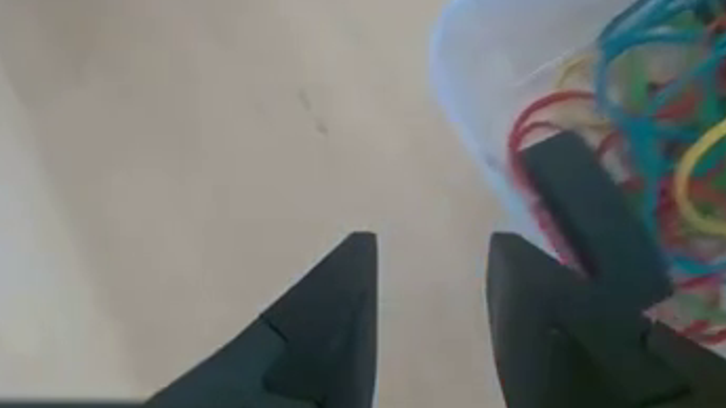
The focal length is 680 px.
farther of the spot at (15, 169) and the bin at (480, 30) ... The spot at (15, 169).
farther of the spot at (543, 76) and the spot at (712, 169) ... The spot at (543, 76).
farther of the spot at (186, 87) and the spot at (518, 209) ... The spot at (186, 87).
